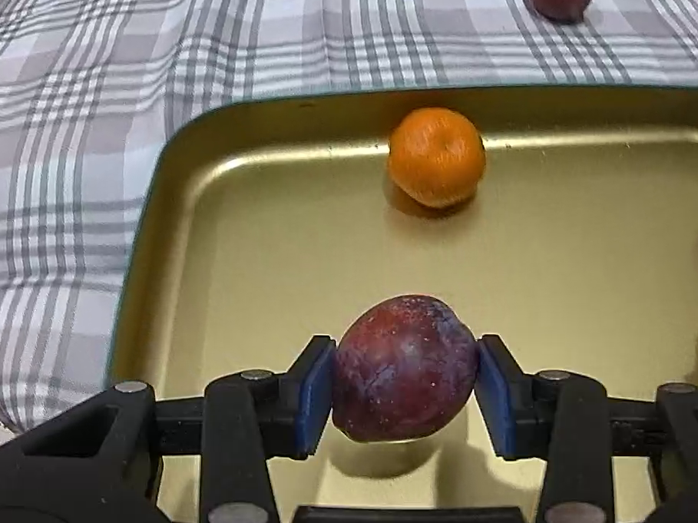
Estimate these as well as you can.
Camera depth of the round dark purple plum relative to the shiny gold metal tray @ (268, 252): closer.
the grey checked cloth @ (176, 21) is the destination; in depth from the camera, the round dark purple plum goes farther
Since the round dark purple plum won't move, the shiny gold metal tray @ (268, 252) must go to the right in the image to meet it.
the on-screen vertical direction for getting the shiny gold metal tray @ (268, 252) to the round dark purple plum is down
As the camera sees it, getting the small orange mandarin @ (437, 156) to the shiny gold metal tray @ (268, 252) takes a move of 2.9 inches to the left, 1.6 inches down and 0.1 inches forward.
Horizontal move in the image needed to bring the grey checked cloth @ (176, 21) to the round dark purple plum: right.
